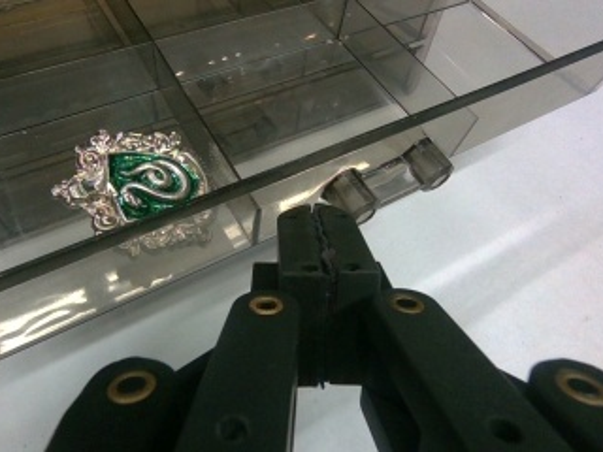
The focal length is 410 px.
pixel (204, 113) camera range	18 cm
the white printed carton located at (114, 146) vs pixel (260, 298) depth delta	not in frame
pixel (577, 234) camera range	21 cm
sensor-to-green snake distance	10 cm
